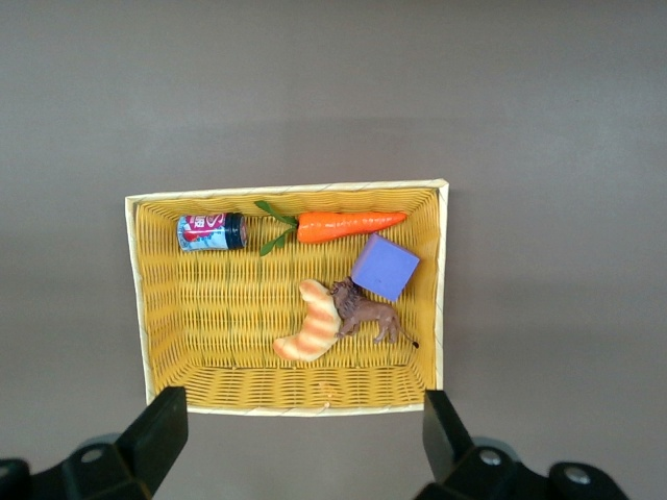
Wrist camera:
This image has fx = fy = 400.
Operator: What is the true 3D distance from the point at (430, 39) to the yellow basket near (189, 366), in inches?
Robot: 21.6
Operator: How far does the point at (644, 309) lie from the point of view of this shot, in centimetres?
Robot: 54.4
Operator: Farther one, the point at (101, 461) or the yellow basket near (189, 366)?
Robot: yellow basket near (189, 366)
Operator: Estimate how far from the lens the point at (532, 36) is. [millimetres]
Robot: 503
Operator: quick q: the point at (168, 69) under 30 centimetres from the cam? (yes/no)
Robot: no
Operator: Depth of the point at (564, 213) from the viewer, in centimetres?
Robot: 53.2
